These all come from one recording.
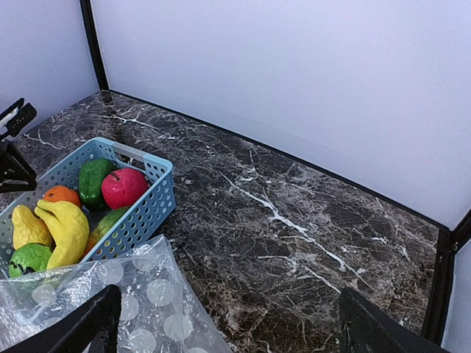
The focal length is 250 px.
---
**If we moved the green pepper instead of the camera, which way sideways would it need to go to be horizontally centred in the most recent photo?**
right

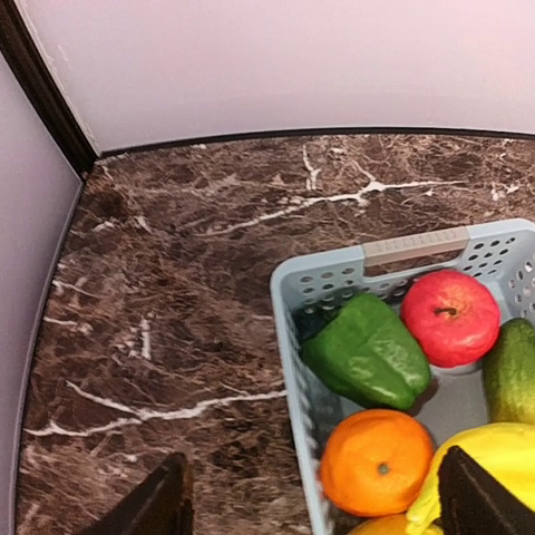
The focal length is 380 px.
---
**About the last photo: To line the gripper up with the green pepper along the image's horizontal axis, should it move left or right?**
right

